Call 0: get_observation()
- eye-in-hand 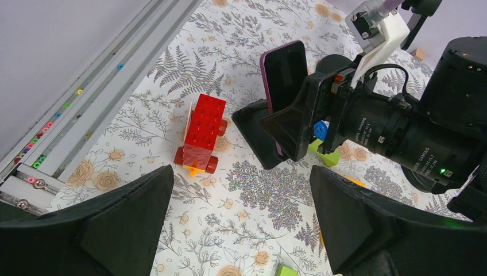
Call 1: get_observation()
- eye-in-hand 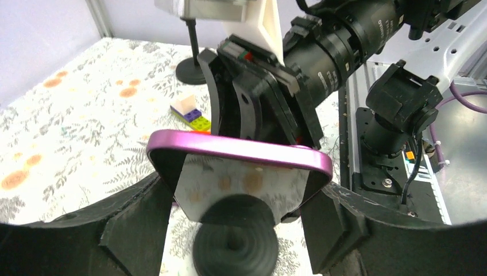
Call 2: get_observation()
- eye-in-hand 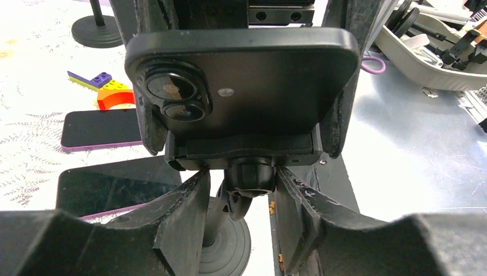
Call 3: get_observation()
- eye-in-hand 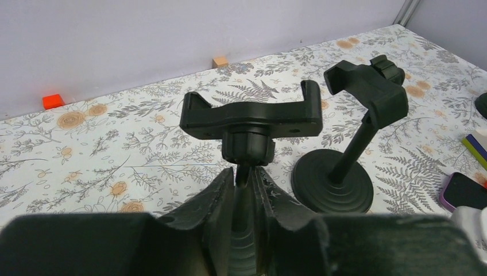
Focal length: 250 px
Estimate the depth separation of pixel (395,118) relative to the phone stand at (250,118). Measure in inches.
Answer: approx. 1.1 inches
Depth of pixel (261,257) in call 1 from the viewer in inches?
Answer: approx. 12.2 inches
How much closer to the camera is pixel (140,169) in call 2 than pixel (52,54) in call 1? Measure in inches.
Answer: 11.3 inches
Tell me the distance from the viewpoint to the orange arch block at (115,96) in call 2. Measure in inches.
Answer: approx. 15.7 inches
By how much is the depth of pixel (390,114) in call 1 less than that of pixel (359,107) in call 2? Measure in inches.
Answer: 7.3 inches
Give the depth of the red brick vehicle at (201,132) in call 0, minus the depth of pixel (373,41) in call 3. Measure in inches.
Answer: -14.7 inches
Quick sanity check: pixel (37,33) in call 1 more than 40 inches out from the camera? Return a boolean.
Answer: false
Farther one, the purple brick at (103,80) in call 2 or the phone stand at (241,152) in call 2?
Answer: the purple brick
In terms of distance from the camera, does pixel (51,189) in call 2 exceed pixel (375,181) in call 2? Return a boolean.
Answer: false
